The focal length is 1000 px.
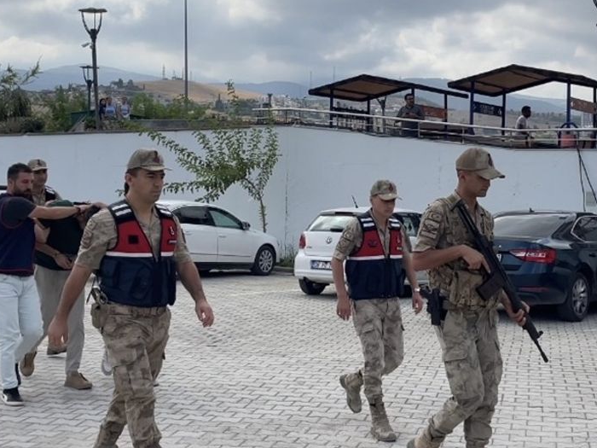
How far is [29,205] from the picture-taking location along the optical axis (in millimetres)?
8074

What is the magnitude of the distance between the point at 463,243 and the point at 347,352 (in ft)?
17.9

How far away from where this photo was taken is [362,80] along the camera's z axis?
82.3 feet

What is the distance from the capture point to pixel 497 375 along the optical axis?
567cm

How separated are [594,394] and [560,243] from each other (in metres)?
4.76

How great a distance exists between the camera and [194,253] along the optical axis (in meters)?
18.8

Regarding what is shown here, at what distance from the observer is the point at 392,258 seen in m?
7.51

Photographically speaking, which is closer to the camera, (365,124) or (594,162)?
(594,162)

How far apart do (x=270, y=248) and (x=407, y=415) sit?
1287cm

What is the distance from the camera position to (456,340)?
558cm

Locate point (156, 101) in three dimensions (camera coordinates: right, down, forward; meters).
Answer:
(-6.87, -5.93, 49.45)

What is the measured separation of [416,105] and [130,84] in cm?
6003

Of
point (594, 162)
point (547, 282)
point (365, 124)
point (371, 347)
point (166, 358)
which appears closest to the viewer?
point (371, 347)

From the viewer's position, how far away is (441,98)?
2651cm

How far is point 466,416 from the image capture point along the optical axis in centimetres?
556

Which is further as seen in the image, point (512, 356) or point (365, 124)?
point (365, 124)

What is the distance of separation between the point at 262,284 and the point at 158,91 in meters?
55.1

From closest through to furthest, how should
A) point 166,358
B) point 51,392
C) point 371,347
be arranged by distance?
point 371,347
point 51,392
point 166,358

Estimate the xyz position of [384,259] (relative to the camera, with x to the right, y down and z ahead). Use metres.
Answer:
(0.64, 0.27, 7.45)

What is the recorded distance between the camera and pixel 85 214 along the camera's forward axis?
326 inches

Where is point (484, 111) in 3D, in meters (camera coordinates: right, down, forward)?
(4.57, -2.77, 24.33)

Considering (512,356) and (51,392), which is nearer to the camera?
(51,392)

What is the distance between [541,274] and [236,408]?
19.8 ft
